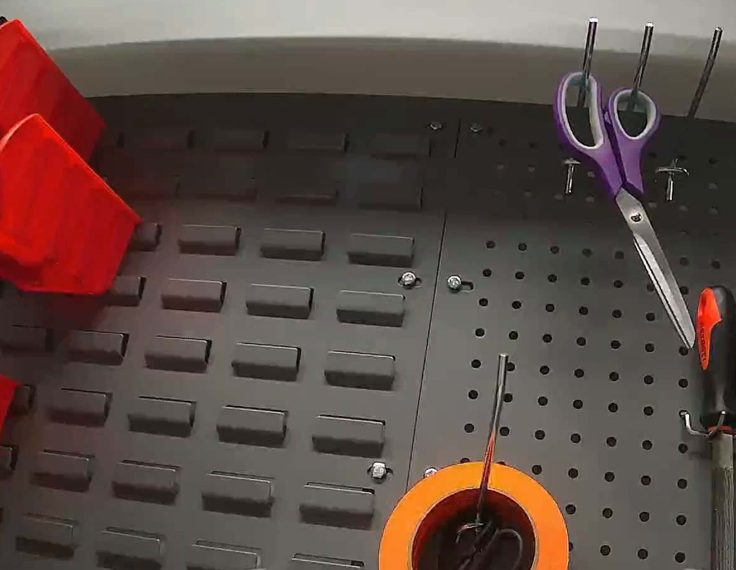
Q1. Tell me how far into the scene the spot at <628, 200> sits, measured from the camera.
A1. Roughly 387 mm.

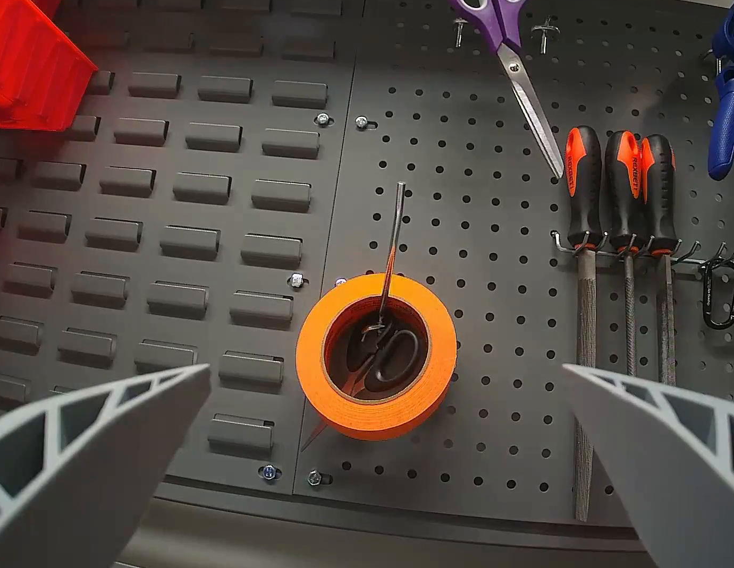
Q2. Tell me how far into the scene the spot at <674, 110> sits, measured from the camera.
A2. Roughly 446 mm.

